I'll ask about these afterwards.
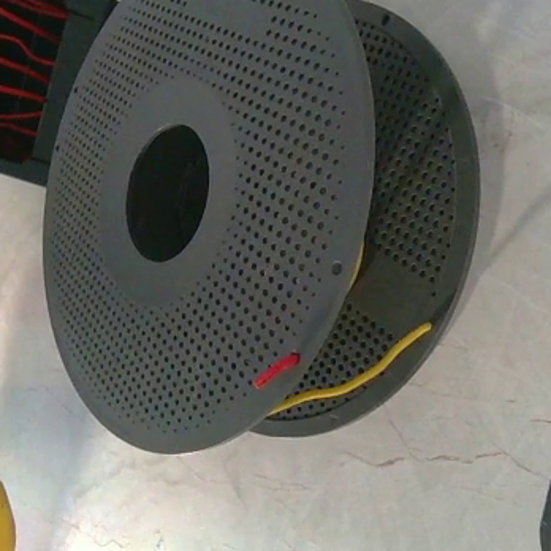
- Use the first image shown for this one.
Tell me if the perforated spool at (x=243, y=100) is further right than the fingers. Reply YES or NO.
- NO.
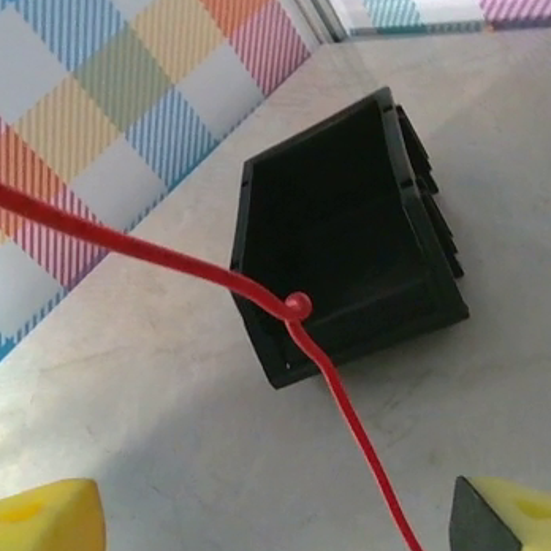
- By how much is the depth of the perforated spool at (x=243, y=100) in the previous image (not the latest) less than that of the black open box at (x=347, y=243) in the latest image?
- 9.8 inches.
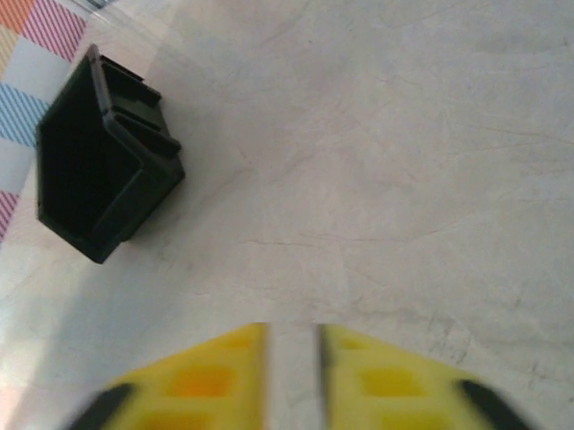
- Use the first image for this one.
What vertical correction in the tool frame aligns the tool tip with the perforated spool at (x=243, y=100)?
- 1.3 inches up.
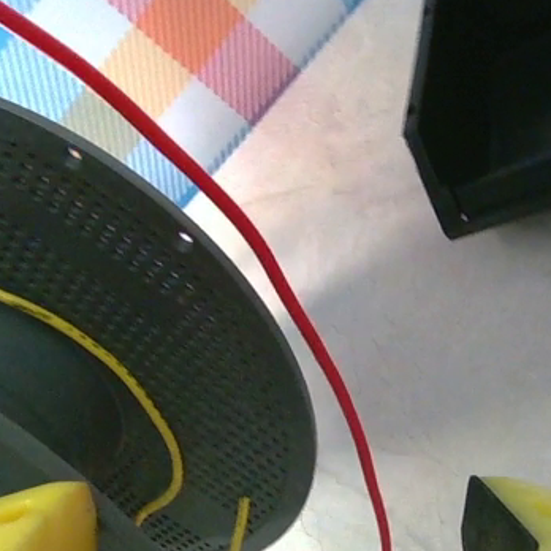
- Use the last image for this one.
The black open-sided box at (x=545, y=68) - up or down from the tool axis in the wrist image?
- Up.
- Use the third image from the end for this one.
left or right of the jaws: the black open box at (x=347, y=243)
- Right.
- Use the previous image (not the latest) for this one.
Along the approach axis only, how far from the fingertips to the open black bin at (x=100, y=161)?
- ~13.8 inches.
